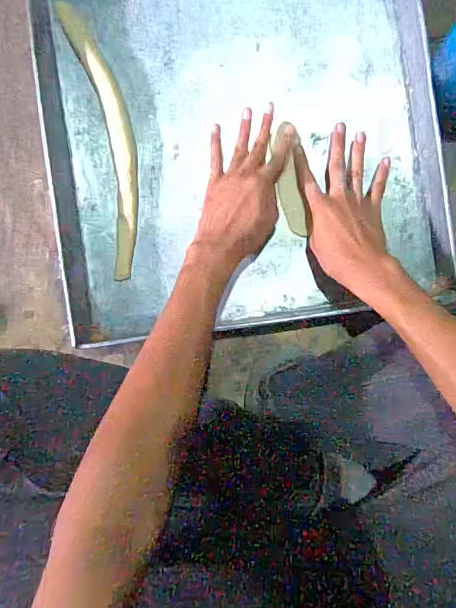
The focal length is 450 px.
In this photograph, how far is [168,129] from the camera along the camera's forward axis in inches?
20.04

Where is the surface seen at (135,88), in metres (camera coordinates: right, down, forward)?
(-0.102, -0.246, 0.498)

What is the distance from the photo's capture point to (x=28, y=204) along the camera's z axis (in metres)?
0.524

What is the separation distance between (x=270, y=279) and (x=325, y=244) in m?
0.090

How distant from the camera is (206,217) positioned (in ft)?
1.537

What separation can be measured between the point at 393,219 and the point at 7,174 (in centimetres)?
44.4

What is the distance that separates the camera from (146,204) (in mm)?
517

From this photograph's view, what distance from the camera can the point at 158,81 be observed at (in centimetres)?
50.1

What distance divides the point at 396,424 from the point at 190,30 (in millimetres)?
478

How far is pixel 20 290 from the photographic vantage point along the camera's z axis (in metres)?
0.527

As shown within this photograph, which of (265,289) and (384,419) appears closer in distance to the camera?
(384,419)

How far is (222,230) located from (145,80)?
0.205 meters

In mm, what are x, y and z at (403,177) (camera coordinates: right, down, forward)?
(207, -150, 496)

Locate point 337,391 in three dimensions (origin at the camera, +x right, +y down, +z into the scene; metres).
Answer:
(0.110, 0.083, 0.448)

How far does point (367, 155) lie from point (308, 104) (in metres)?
0.092

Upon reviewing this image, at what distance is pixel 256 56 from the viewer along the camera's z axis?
496 mm

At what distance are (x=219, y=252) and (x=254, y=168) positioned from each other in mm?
106

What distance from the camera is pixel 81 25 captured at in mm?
480

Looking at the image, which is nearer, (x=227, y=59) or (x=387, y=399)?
(x=387, y=399)

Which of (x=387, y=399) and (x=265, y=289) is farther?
(x=265, y=289)

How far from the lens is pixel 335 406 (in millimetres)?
436
